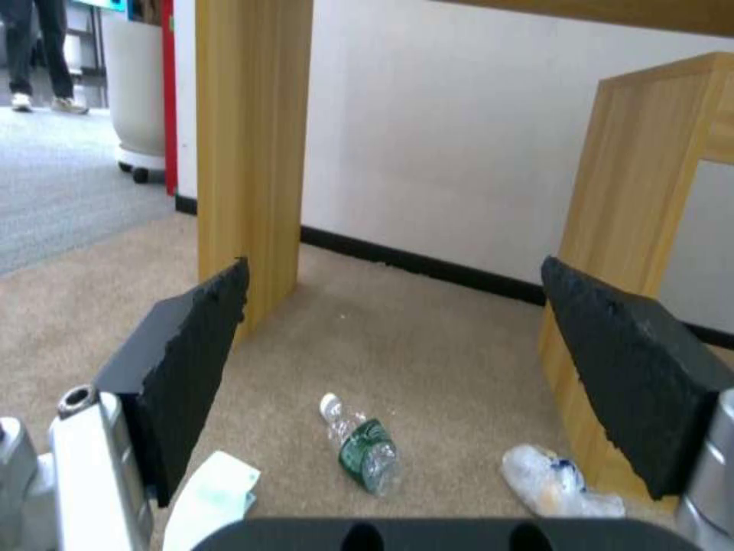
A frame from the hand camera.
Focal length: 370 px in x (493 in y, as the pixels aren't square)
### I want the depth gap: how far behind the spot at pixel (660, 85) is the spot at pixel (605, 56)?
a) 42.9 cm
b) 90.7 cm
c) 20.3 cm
a) 42.9 cm

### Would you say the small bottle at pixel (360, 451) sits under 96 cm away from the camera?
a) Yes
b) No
a) Yes

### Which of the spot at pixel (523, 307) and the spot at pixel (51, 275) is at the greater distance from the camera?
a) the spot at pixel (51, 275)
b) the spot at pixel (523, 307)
b) the spot at pixel (523, 307)

